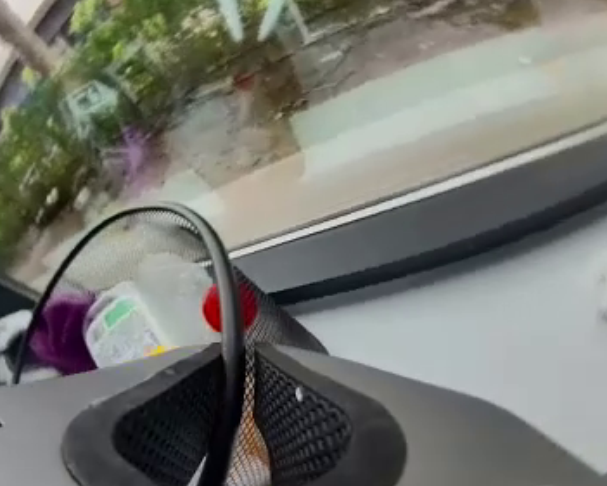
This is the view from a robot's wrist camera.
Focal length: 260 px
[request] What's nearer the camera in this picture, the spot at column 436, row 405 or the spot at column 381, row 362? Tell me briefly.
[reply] Pretty sure it's the spot at column 436, row 405.
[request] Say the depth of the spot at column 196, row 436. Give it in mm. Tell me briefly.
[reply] That's 82 mm.
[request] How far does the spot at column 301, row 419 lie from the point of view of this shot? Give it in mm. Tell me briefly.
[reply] 78 mm from the camera.
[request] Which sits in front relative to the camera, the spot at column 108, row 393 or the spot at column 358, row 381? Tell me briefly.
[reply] Looks like the spot at column 108, row 393.
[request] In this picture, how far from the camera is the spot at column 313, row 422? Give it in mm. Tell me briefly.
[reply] The camera is 74 mm from the spot at column 313, row 422.
